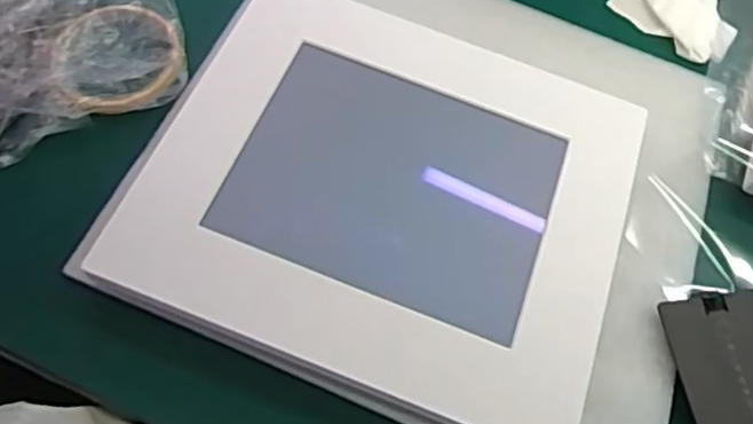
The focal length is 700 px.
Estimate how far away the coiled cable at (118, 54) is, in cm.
50.0
